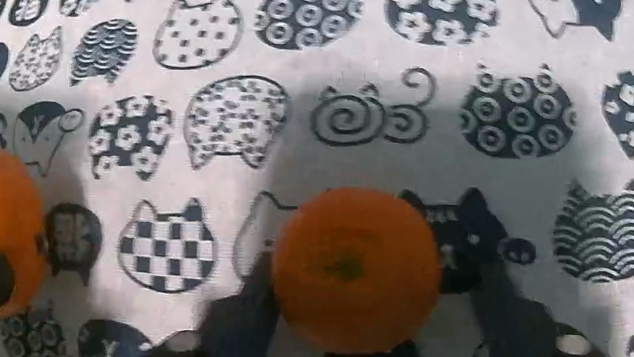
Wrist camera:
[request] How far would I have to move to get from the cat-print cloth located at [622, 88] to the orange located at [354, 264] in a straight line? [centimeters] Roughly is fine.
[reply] 12
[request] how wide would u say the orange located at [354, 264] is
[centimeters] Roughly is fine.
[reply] 4
